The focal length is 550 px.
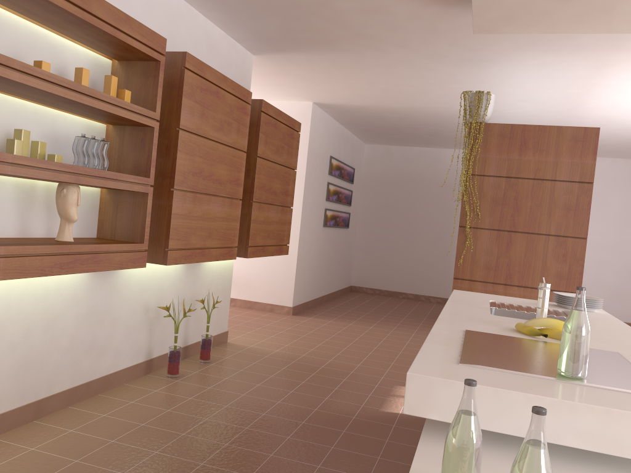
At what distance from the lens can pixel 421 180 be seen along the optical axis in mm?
8929

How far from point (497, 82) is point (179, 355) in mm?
3478

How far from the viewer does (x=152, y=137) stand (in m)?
2.83

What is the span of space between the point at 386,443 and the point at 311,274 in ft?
13.7

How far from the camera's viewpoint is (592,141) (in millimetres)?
3914

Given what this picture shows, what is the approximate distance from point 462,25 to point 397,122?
11.5 feet

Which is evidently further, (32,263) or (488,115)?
(488,115)

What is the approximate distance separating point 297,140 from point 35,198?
2741 mm

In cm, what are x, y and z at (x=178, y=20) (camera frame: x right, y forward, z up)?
(-90, 357, 142)

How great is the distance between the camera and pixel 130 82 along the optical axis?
287 centimetres

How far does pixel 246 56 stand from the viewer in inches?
180

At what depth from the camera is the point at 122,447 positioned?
8.31 feet

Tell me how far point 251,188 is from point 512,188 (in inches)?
76.7

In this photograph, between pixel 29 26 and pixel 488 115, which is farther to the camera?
pixel 488 115

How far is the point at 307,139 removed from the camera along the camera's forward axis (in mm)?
6349

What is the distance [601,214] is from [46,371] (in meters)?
7.85

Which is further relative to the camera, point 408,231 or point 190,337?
point 408,231

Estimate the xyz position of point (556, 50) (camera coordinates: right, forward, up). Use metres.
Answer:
(1.70, 3.86, 1.31)

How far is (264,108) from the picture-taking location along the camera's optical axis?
163 inches

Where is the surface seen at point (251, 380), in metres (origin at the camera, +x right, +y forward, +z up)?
(-0.44, 3.75, -0.99)

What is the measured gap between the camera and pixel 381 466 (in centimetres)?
260

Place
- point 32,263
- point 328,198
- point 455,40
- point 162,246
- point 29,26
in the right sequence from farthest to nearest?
point 328,198 → point 455,40 → point 162,246 → point 29,26 → point 32,263

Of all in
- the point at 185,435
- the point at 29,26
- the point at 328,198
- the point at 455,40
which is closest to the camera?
the point at 29,26
